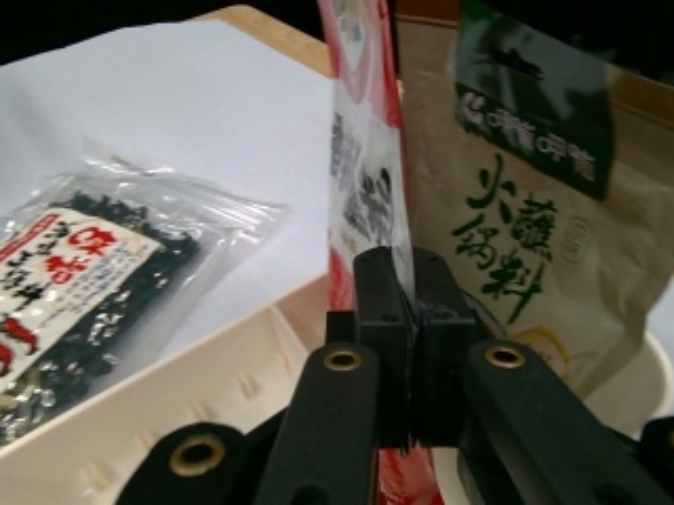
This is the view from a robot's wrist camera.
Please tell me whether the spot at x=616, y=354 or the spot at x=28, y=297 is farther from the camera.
The spot at x=28, y=297
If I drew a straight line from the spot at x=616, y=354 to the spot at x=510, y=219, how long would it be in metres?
Around 0.060 metres
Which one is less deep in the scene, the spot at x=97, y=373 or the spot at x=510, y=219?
The spot at x=510, y=219
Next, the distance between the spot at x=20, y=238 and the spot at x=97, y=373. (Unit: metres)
Around 0.136 metres
